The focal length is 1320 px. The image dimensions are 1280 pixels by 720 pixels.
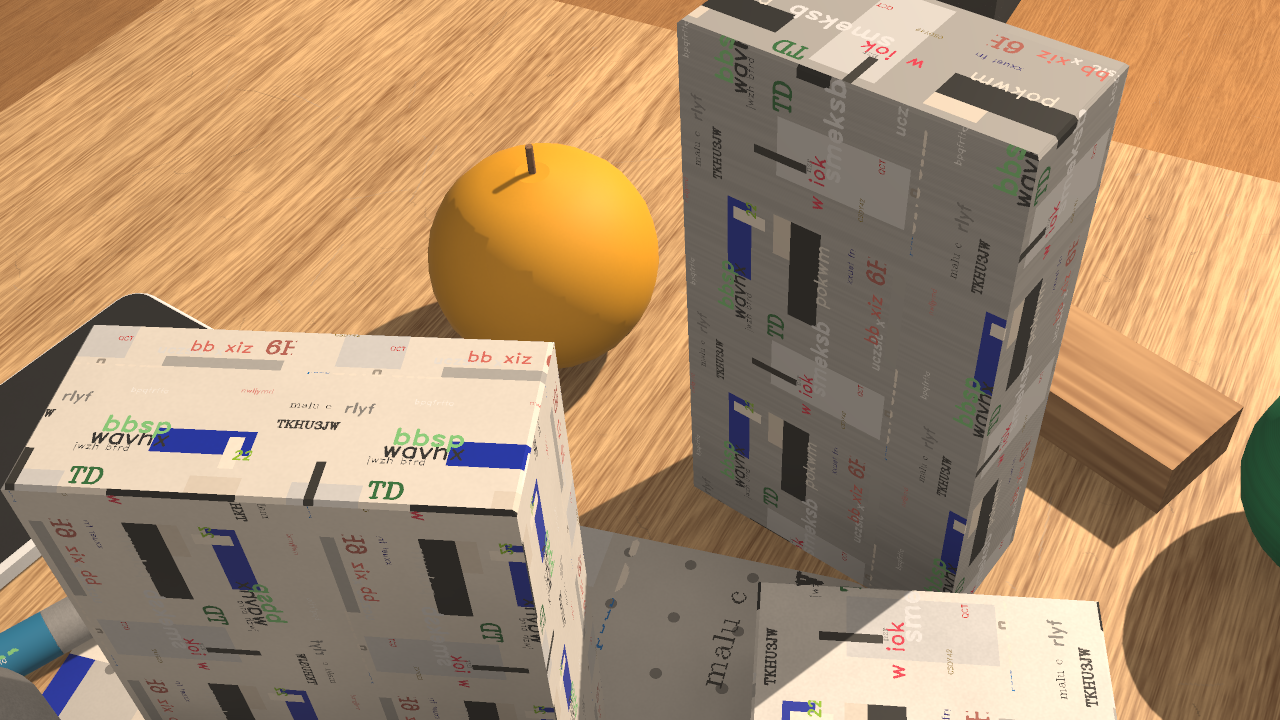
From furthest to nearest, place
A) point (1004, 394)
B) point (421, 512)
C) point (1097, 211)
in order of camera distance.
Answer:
point (1097, 211) > point (1004, 394) > point (421, 512)

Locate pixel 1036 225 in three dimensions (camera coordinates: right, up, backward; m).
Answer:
(0.083, 0.028, -0.277)

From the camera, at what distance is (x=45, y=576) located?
0.410 m

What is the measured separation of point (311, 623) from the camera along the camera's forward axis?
243 mm

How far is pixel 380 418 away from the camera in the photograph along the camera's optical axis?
0.229 m

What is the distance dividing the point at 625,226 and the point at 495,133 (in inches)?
6.24

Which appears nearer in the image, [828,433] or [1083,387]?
[828,433]

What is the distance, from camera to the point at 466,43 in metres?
0.612

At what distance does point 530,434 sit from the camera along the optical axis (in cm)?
22.4

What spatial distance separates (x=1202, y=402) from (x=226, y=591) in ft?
0.987

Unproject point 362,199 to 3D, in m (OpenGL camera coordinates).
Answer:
(-0.112, 0.065, -0.534)

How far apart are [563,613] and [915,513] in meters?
0.127

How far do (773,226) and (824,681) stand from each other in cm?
11.3

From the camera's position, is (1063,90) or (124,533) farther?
(1063,90)

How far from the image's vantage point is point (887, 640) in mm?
334

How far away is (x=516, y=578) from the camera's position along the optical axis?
0.739 ft

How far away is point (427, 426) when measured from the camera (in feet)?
0.744
